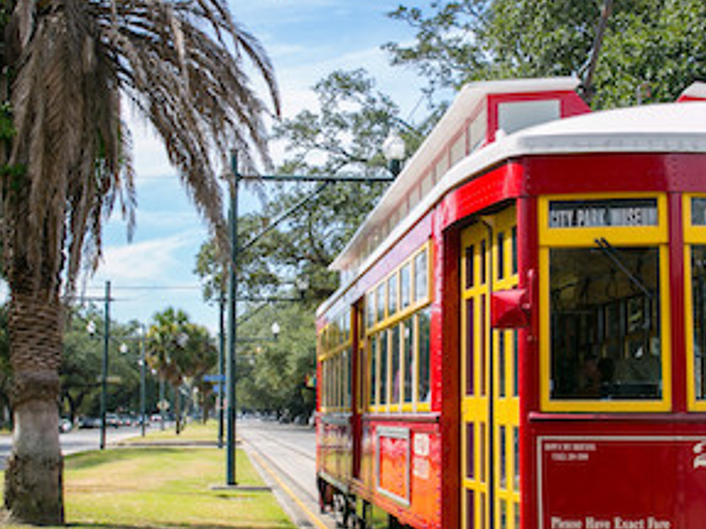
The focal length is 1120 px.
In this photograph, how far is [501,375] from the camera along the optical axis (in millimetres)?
6456

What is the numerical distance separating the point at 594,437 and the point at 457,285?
6.33 feet

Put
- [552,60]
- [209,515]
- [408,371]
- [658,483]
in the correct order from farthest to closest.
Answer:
[552,60]
[209,515]
[408,371]
[658,483]

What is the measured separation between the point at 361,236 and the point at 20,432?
4.84m

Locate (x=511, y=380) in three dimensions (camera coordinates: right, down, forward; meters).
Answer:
(0.89, 0.65, 6.25)

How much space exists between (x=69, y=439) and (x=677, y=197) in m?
66.5

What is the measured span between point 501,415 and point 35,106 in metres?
8.42

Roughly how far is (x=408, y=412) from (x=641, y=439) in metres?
3.35

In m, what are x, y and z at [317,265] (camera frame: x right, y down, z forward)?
(-1.30, 0.05, 41.92)

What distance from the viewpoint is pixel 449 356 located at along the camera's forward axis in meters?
7.43

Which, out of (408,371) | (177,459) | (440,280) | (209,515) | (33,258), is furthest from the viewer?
(177,459)

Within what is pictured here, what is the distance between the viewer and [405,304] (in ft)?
29.9

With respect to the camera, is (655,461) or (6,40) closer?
(655,461)

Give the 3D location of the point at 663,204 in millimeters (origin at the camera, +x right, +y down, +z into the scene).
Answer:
(1661, -322, 5939)

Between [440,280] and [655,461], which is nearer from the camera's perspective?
[655,461]

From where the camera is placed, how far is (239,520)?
1598 centimetres

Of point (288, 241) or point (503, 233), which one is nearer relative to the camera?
point (503, 233)

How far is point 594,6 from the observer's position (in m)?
21.1

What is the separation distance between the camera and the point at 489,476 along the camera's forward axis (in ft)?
21.7

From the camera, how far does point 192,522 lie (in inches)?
609

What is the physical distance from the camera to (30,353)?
14.2 metres

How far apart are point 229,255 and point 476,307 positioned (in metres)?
7.91

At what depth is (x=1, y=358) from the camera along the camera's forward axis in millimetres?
51852
